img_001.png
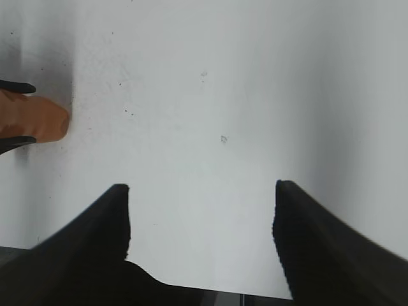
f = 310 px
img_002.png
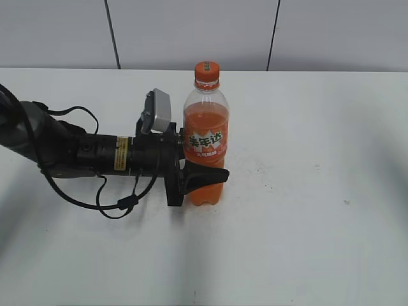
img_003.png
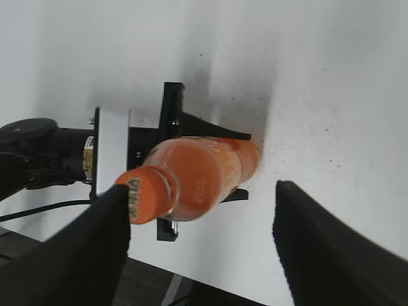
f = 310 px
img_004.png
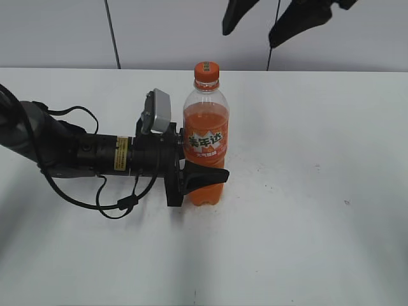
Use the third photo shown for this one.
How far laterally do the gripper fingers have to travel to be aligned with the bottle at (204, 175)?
0.1 inches to the right
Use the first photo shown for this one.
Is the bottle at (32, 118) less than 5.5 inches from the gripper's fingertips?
no
